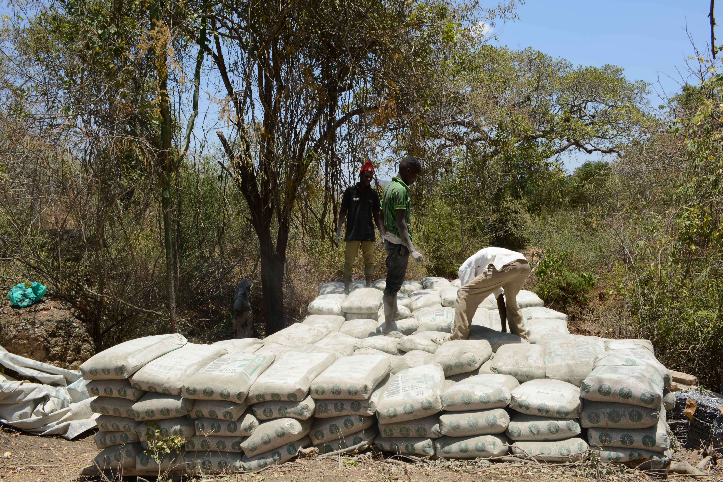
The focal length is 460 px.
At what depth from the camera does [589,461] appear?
2.66 meters

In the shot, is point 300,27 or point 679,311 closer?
point 679,311

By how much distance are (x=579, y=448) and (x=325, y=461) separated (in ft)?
5.00

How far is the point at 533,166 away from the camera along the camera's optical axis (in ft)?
39.8

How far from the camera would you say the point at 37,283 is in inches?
179

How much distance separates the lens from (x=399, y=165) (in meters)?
4.24

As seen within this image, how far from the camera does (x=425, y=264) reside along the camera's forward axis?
8555 mm

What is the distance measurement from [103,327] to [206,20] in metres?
3.61

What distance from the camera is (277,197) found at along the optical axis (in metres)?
5.86

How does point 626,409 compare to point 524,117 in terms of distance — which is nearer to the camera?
point 626,409

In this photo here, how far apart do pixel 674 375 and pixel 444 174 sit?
155 inches

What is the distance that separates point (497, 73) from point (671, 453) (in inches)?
414

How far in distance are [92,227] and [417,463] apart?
3.66 meters

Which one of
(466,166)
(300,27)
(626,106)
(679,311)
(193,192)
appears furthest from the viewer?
(626,106)

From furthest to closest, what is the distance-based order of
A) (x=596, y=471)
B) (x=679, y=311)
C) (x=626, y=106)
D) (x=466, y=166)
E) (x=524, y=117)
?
(x=626, y=106) → (x=524, y=117) → (x=466, y=166) → (x=679, y=311) → (x=596, y=471)

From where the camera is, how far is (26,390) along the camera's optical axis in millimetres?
3895

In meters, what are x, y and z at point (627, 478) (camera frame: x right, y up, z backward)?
(1.47, -1.31, -2.57)

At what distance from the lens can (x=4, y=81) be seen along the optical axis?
428cm

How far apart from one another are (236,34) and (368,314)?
3607 millimetres

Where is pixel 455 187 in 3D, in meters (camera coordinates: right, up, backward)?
(2.09, 1.20, -10.33)

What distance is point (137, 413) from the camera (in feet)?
10.4

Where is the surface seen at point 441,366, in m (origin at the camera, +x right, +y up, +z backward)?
(0.57, -0.89, -3.29)

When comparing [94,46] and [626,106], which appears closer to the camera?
[94,46]
